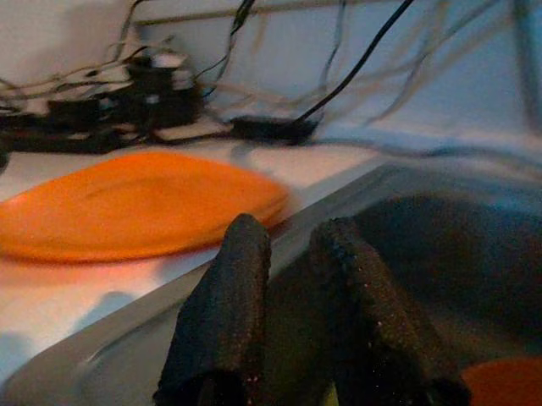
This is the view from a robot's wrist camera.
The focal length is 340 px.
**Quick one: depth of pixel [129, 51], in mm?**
~686mm.

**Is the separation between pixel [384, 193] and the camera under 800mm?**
Yes.

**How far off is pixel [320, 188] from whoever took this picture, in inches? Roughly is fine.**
~14in.

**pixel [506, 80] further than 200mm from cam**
Yes.

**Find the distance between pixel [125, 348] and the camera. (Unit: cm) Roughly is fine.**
~16cm.

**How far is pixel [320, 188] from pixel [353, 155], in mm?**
~128mm.

